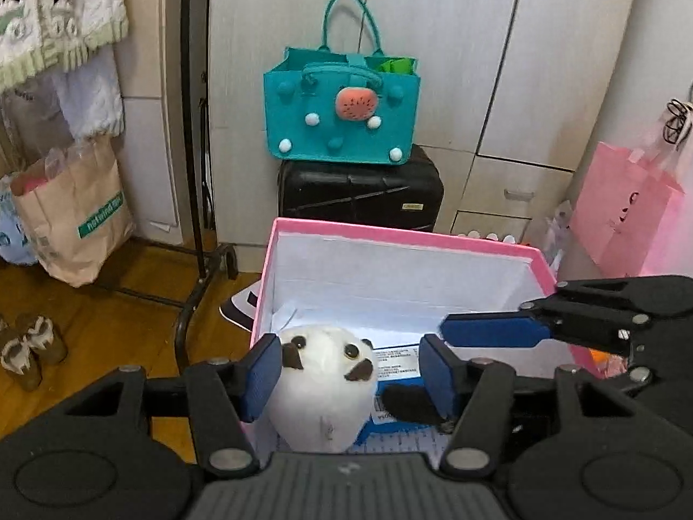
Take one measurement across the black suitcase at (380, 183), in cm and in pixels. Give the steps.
Actual span ≈ 35.9 cm
Opposite edges: (278, 174), (443, 190)
Apparent span = √((443 - 278)² + (190 - 174)²) = 166 px
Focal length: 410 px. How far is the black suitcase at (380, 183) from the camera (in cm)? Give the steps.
Depth = focal length × actual span / apparent span = 410 × 35.9 / 166 = 88.7 cm
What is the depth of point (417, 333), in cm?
34.4
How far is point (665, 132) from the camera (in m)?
0.644
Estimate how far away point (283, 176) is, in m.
0.824
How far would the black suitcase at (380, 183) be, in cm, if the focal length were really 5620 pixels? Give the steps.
Depth = focal length × actual span / apparent span = 5620 × 35.9 / 166 = 1215.4 cm
